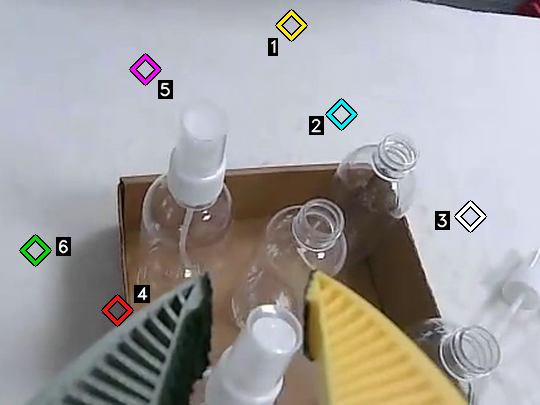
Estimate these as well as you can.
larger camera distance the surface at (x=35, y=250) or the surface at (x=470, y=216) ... surface at (x=470, y=216)
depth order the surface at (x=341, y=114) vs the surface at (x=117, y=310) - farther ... surface at (x=341, y=114)
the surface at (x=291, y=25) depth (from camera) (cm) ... 42.1
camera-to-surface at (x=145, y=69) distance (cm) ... 37.5
